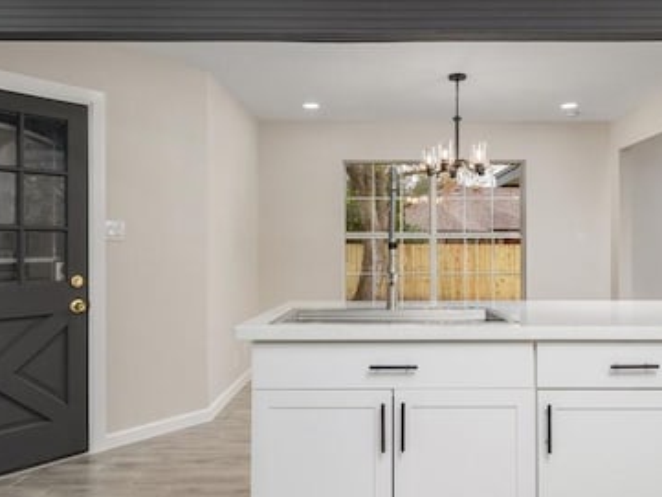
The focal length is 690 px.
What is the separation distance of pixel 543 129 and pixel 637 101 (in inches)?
43.8

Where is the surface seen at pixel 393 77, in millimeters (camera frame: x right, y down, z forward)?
(455, -1230, 4914)

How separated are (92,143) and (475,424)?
2936 mm

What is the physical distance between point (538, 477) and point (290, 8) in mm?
2025

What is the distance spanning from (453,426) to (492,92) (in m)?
3.76

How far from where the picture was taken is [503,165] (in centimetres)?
681

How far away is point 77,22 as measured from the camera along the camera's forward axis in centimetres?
287

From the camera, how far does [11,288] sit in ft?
12.1

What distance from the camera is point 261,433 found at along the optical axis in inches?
85.1

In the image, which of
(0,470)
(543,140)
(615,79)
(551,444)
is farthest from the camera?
(543,140)

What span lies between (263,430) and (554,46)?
122 inches

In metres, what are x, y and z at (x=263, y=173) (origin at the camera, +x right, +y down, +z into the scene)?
(-0.64, -0.72, 6.66)

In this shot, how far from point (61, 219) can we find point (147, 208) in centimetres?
54

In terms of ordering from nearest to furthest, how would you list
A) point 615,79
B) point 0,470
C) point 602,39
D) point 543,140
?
point 602,39, point 0,470, point 615,79, point 543,140

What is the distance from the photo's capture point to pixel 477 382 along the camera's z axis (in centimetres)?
212

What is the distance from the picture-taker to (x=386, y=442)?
2.13 m

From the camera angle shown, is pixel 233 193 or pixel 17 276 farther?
pixel 233 193

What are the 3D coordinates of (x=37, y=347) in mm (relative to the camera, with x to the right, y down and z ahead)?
(-1550, 526, 3810)

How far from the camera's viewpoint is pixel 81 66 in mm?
4032

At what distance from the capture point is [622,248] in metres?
6.15

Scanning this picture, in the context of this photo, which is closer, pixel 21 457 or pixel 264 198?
pixel 21 457

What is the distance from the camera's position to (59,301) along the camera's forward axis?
3912 millimetres

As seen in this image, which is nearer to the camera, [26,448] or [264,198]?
[26,448]
